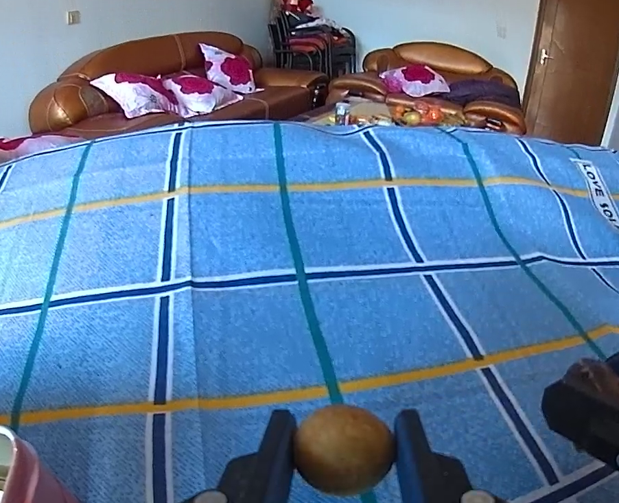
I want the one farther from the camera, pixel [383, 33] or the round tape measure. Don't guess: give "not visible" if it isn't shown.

not visible

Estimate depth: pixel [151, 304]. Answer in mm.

The camera is 216 mm from pixel [151, 304].

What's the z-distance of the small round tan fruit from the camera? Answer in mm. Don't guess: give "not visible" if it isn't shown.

Looks like 97 mm.

